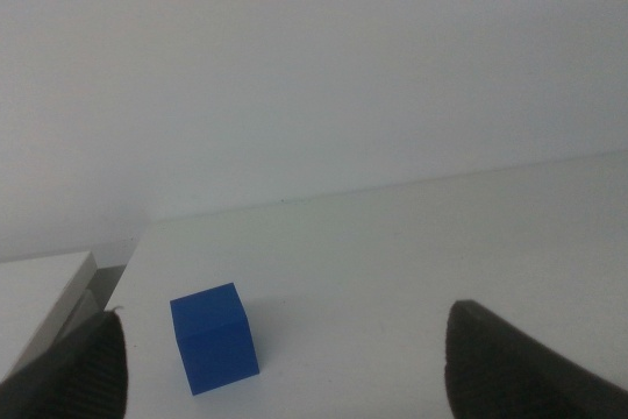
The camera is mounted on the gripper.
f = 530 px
- left or right from the gripper to the blue cube located at (213, 339): Left.
- the blue cube located at (213, 339) along-axis offset from the gripper tips: 20.1 centimeters.
- the blue cube located at (213, 339) offset above or below gripper aim (wrist camera): 14.4 centimeters down.
